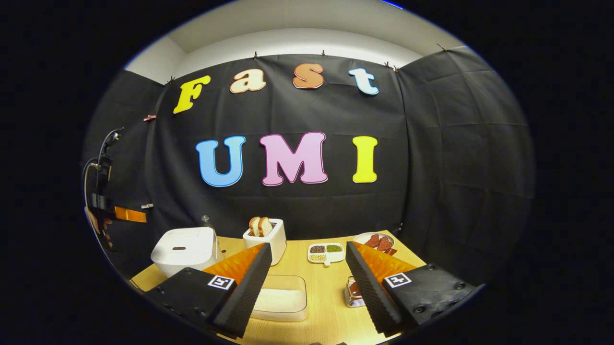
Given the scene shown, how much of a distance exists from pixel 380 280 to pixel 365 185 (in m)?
0.882

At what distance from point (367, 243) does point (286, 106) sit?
921mm

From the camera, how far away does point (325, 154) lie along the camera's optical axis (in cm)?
84.2

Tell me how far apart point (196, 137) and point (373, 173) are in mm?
1117

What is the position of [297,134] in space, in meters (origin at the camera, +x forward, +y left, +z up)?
(0.811, 0.058, 0.264)

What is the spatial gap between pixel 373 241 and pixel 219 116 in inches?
44.47

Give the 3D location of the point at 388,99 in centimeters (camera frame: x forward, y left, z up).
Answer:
(90.2, -60.7, 66.3)

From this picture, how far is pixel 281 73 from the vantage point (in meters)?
0.777

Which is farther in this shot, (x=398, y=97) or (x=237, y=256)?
(x=398, y=97)

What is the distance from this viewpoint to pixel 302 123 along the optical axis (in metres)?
0.812

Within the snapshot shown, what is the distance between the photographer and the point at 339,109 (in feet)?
2.805

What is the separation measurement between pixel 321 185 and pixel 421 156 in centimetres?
71.8

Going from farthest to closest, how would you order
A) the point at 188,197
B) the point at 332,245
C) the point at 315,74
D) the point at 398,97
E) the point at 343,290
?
1. the point at 398,97
2. the point at 315,74
3. the point at 188,197
4. the point at 332,245
5. the point at 343,290

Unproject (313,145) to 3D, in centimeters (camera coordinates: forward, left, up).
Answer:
(82.8, -3.4, 19.3)

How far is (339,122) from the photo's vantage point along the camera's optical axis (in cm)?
85.3

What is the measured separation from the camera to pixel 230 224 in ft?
2.587

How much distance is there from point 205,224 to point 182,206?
1.166 feet

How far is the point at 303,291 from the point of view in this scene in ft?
1.152

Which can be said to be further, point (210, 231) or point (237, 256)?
point (210, 231)

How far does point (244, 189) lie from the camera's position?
79.2cm

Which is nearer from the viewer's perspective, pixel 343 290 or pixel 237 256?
pixel 237 256

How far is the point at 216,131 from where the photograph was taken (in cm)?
73.9

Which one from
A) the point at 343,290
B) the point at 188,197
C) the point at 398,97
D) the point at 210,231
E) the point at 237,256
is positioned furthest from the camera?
the point at 398,97
